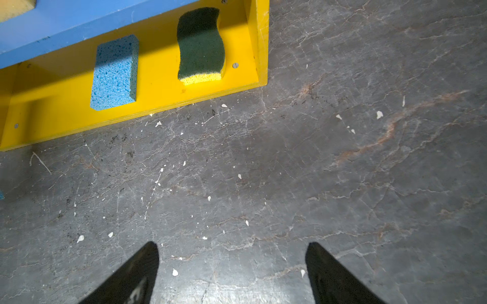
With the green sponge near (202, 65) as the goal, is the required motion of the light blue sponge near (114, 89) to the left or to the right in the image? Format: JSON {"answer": "right"}
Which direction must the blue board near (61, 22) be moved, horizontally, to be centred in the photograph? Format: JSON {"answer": "right"}
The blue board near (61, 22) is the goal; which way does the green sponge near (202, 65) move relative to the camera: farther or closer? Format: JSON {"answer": "closer"}
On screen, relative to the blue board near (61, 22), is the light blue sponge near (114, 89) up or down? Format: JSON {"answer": "down"}
